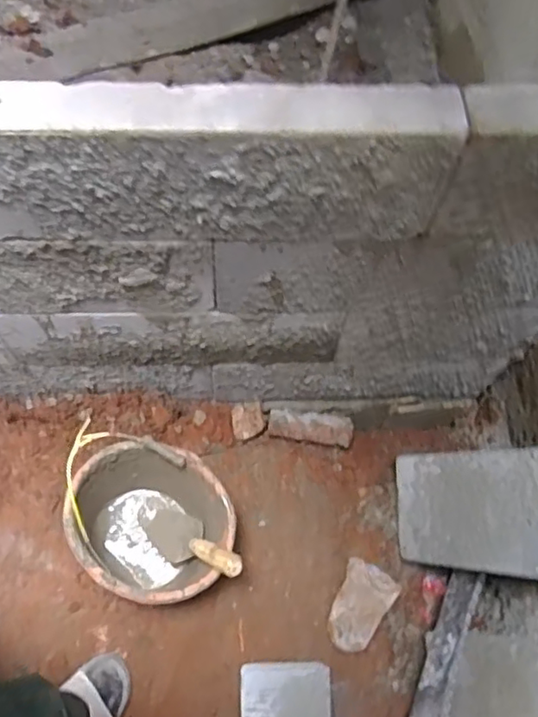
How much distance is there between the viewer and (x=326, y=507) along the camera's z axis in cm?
127.7

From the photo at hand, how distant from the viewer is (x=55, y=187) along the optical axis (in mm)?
739

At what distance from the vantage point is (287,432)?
52.02 inches

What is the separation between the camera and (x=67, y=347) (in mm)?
1117

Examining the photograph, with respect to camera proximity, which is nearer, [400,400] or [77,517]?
[77,517]

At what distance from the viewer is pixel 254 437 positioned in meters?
1.349

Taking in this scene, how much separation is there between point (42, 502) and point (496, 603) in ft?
2.937

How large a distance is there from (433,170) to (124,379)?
0.754 metres

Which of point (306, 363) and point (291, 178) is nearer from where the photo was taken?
point (291, 178)

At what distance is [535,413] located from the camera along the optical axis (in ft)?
3.900

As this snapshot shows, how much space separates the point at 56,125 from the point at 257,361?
620 millimetres

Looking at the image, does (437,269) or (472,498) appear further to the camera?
(472,498)

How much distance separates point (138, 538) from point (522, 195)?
87.3 centimetres

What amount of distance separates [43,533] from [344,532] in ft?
1.927

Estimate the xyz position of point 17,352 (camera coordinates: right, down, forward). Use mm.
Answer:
(-462, -10, 1137)

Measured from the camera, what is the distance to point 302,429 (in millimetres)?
1327

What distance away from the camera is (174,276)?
3.032 feet

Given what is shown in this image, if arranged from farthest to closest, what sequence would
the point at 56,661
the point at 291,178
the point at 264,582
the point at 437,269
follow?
the point at 264,582 → the point at 56,661 → the point at 437,269 → the point at 291,178

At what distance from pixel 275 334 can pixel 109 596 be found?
575 millimetres

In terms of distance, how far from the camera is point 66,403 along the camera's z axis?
1306 mm

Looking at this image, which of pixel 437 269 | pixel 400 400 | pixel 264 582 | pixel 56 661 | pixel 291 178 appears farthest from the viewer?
pixel 400 400

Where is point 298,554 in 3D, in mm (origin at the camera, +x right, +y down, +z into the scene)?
(58, 390, 1249)

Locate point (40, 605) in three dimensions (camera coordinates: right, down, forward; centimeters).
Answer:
(-41.9, 45.3, 113.5)
